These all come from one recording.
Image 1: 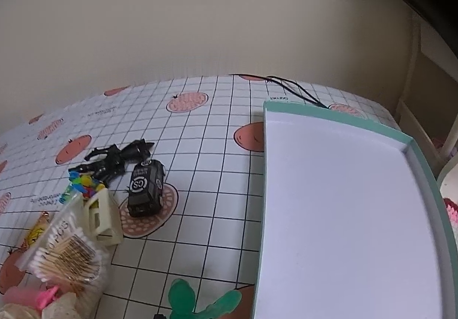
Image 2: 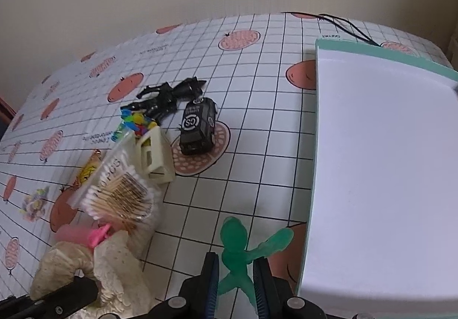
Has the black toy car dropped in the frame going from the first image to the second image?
no
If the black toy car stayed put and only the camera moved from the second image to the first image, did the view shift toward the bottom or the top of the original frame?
the top
